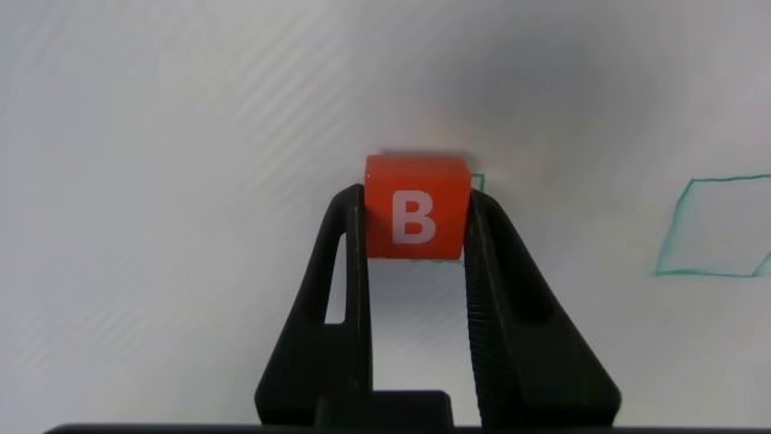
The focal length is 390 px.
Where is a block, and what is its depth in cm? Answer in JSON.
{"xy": [416, 186], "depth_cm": 11.3}
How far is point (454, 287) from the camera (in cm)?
15.5
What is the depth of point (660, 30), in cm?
11.3
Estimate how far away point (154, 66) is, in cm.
12.3
